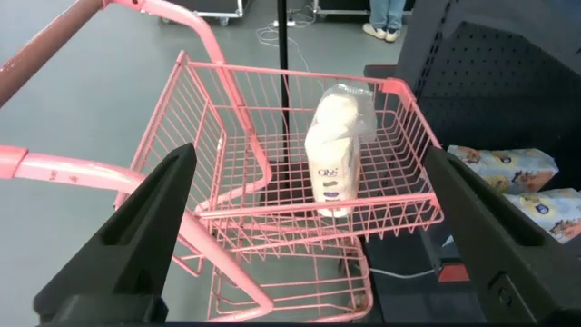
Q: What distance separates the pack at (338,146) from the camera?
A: 17.0 inches
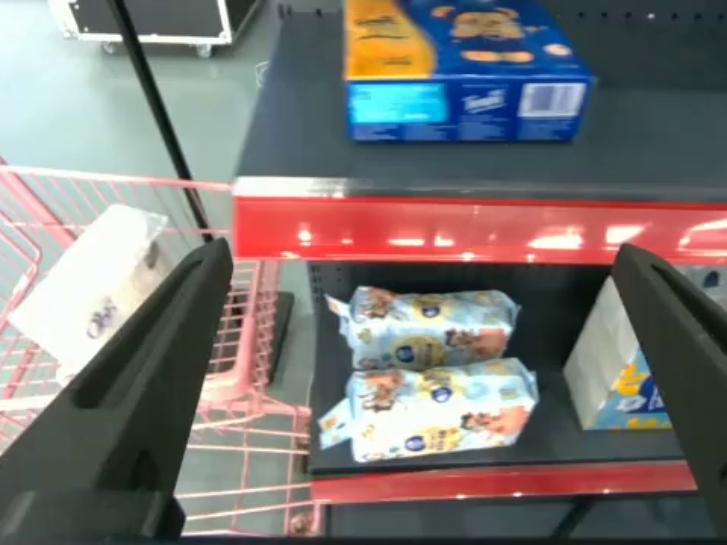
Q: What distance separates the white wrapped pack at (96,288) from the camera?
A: 20.3 inches
